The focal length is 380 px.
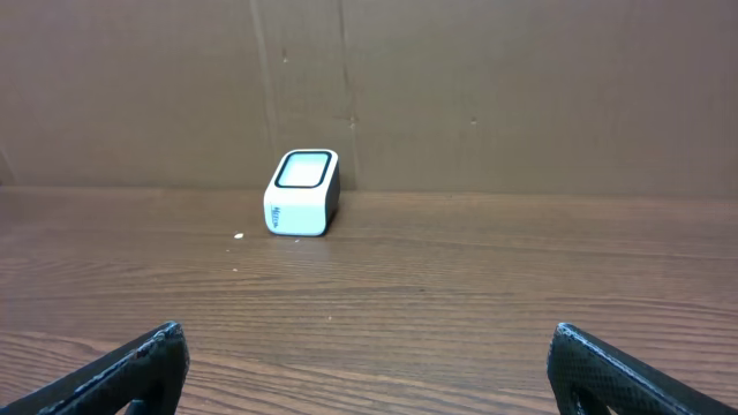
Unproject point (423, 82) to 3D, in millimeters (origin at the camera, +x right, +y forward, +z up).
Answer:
(89, 574, 190)

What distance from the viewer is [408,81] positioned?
1.895ft

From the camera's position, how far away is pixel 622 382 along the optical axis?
0.225 feet

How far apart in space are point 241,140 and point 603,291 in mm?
594

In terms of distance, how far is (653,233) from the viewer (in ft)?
1.56

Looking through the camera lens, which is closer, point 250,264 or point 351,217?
point 250,264

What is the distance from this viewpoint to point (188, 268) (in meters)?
0.48

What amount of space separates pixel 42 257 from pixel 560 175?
0.78 metres

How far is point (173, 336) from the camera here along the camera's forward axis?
0.09 metres

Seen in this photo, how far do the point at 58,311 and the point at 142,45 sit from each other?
0.46 metres

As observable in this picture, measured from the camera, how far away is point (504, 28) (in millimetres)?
522

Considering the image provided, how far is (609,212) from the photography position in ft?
1.74

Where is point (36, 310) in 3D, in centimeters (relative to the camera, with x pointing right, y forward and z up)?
(-37.1, 41.7, -11.8)

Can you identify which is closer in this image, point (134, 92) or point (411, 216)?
point (411, 216)

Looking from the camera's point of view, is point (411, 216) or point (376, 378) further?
point (411, 216)

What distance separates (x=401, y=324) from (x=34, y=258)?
1.754 ft

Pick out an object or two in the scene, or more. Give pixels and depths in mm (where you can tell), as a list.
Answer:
- dark-framed window (305, 170)
- brown cardboard wall (520, 93): 551 mm

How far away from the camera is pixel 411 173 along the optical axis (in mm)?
638
